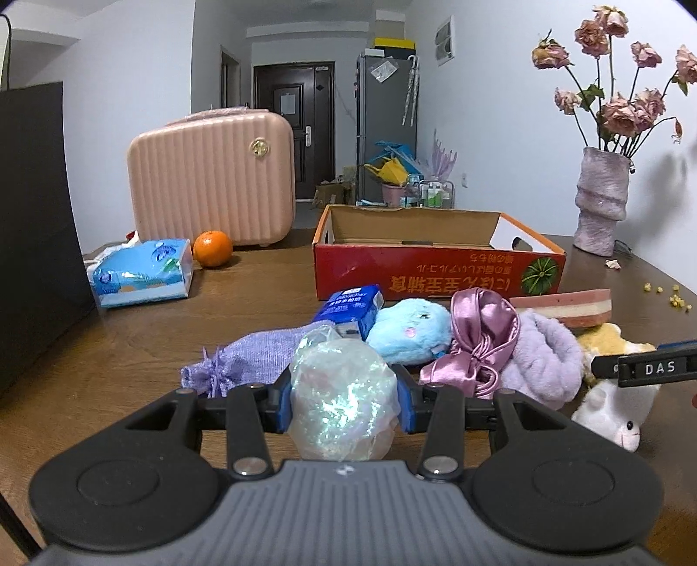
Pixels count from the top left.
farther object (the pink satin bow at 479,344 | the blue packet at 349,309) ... blue packet
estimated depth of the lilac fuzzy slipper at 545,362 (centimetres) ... 20
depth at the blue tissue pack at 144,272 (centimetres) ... 36
